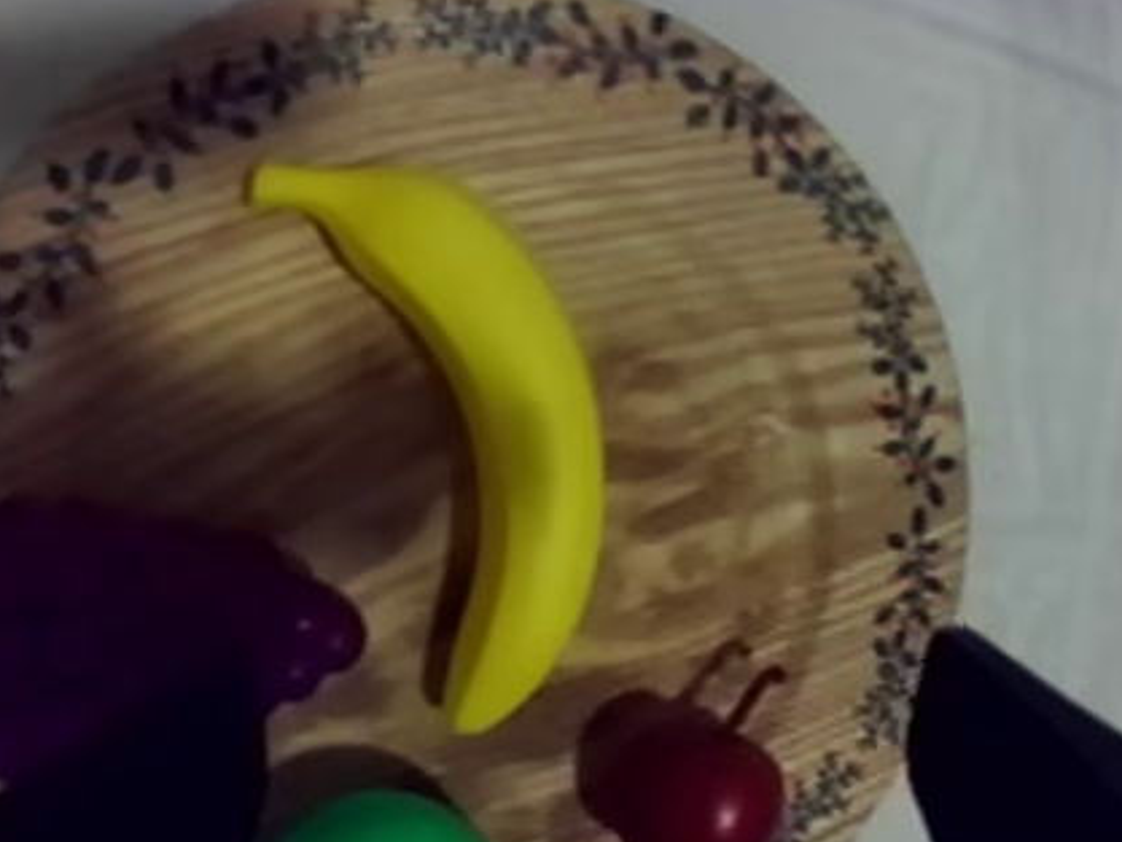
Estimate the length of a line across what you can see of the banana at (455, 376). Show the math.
Real size ≈ 12.9 cm
Opposite edges: (375, 169), (561, 650)
Size in the image = √((561 - 375)² + (650 - 169)²) = 516 px
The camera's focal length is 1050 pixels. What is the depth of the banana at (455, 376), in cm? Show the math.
Distance = focal length · real size / size in the image = 1050 · 12.9 / 516 = 26.2 cm
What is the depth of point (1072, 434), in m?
0.358
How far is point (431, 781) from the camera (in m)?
0.294
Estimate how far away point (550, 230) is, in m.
0.279
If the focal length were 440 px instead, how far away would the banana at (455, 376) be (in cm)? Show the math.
Distance = focal length · real size / size in the image = 440 · 12.9 / 516 = 11.0 cm
